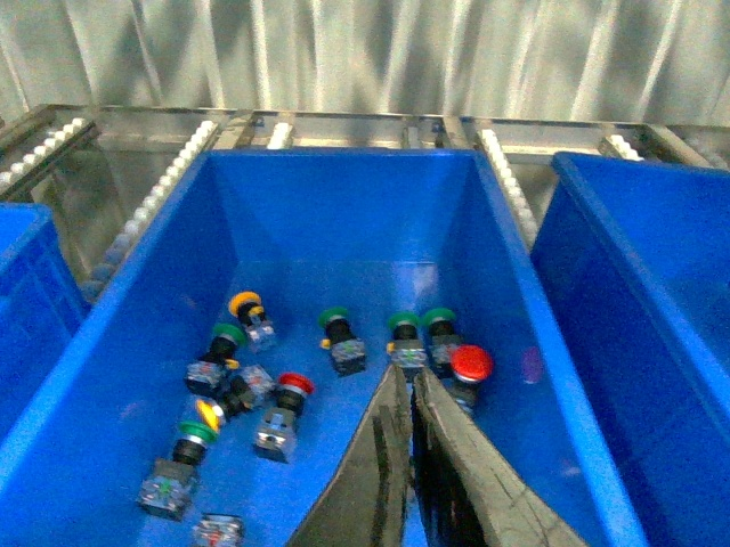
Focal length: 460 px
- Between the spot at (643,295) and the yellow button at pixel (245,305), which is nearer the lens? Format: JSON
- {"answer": "spot at (643,295)"}
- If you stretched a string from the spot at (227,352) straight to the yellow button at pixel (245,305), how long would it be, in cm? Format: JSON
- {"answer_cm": 7.5}
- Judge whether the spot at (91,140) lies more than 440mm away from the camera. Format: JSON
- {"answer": true}
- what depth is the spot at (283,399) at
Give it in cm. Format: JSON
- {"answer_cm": 45.2}
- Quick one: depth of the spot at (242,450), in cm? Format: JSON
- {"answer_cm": 43.2}
